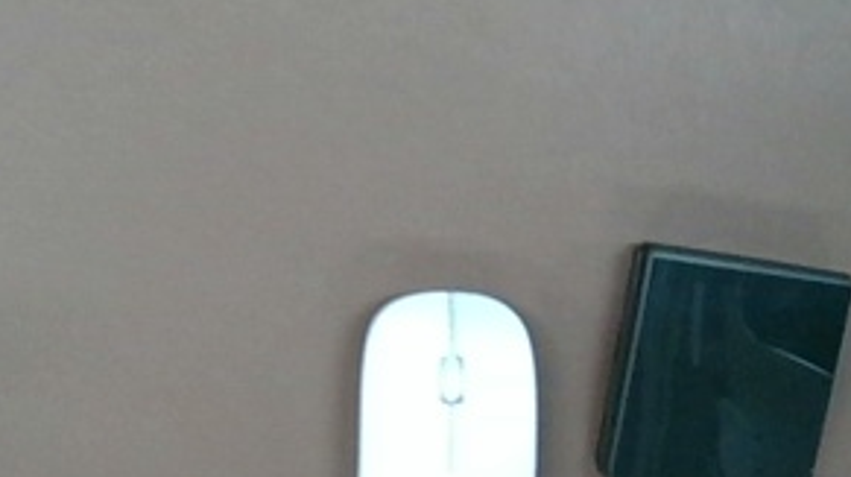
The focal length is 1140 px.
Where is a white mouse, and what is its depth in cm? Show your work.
Pixel: (448, 367)
Edges: (361, 453), (536, 453)
Apparent size = 536 − 361 = 175 px
Real size ≈ 5.7 cm
Distance = focal length × real size ÷ apparent size = 1140 × 5.7 ÷ 175 = 37.1 cm
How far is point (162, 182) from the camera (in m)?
0.368
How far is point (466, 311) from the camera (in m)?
0.364
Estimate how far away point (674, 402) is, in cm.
38.0
